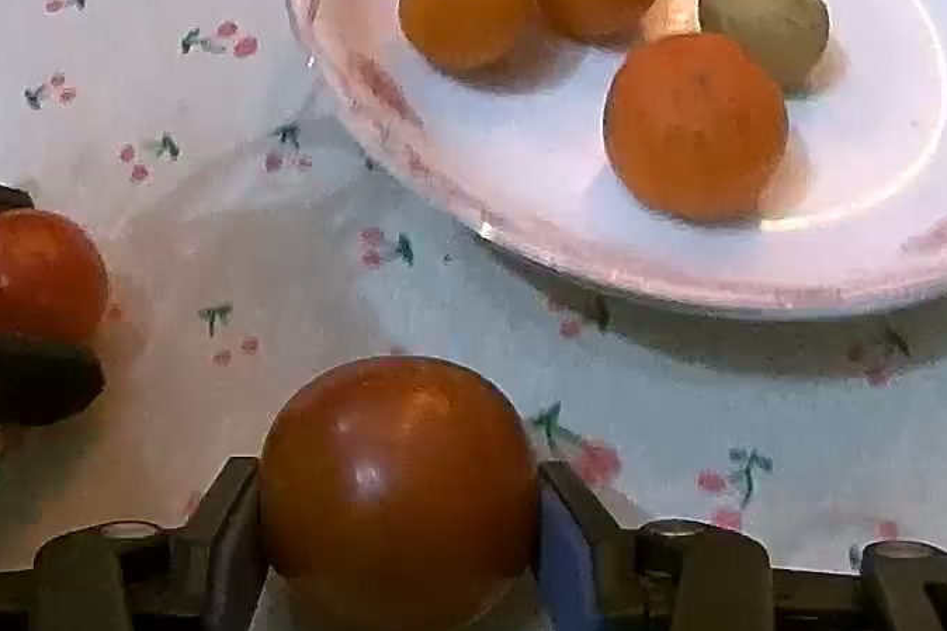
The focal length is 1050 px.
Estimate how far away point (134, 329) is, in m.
0.200
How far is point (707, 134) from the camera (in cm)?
18.3
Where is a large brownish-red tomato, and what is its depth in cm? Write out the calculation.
Location: (398, 470)
Opposite edges: (260, 503), (536, 503)
Size in the image = 536 - 260 = 276 px
Physical size: about 3.7 cm
Depth = focal length * physical size / size in the image = 1050 * 3.7 / 276 = 14.1 cm
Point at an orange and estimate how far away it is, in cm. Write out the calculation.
Location: (694, 114)
Opposite edges: (695, 34), (695, 219)
Size in the image = 219 - 34 = 185 px
Physical size: about 3.5 cm
Depth = focal length * physical size / size in the image = 1050 * 3.5 / 185 = 19.9 cm
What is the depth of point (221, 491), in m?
0.138
